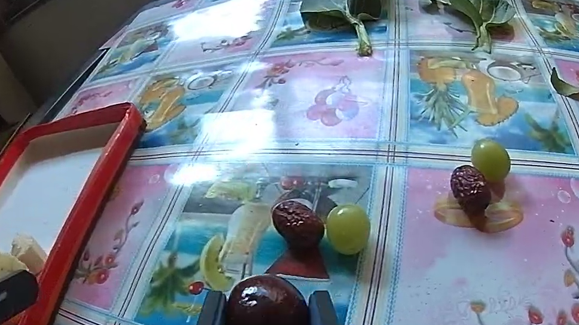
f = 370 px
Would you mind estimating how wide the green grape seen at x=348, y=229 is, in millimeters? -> About 23mm
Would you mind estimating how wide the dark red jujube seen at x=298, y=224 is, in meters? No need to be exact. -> About 0.02m
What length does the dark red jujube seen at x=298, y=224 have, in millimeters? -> About 31mm
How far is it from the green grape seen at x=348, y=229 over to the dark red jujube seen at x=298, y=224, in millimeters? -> About 27mm
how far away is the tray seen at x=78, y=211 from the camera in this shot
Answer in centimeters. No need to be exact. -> About 24cm
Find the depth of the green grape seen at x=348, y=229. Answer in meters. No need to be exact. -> About 0.18m
